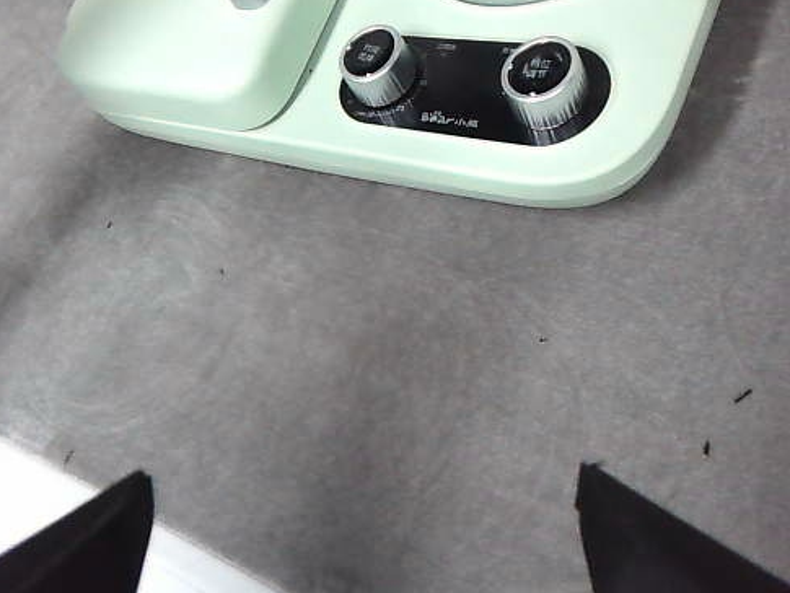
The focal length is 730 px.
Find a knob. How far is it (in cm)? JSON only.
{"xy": [541, 74], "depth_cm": 30.6}
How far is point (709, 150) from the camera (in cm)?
34.1
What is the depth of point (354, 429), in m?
0.368
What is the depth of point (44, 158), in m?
0.558
